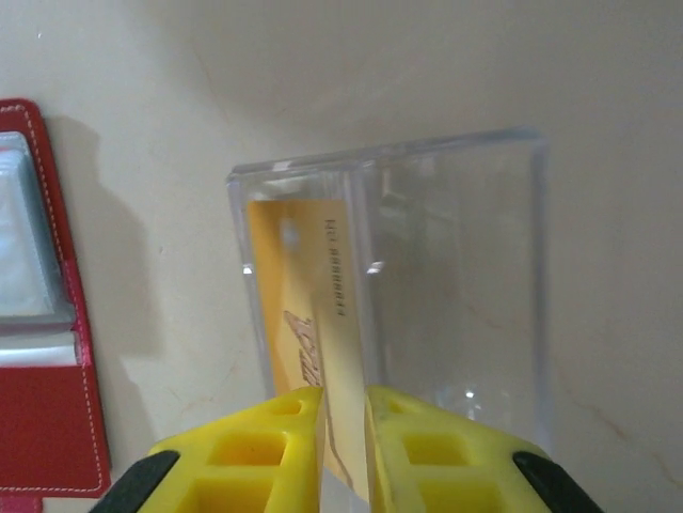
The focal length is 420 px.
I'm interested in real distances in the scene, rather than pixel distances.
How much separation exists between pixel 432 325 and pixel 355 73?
3.52 inches

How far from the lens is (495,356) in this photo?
0.150 m

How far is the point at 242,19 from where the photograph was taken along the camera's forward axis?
13.5cm

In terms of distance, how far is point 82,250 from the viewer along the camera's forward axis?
15.9 cm

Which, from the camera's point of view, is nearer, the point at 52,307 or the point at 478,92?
the point at 478,92

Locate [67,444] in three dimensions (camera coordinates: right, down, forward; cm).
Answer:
(-11.2, 7.7, 17.2)

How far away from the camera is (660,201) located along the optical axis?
13.2 cm

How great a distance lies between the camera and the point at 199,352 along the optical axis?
163 millimetres

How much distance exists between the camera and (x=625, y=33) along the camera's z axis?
12.3cm

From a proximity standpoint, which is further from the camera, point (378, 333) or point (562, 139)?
point (378, 333)

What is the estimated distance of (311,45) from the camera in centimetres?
13.4

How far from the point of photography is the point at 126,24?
13.9 cm

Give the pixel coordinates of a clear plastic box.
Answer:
(459, 278)

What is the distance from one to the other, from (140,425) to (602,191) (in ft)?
0.641

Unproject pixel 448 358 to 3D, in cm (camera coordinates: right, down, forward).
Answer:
(4.0, 3.7, 15.2)

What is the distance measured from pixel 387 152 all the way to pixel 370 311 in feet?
0.180
